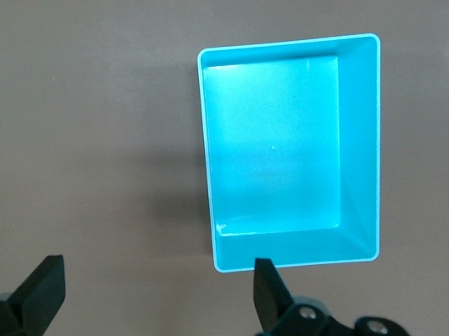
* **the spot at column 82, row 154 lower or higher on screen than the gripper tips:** higher
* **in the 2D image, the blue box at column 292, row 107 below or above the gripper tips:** above
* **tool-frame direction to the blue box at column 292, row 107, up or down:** up
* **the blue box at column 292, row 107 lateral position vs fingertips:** 0.19m right
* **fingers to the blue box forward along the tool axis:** 0.38m
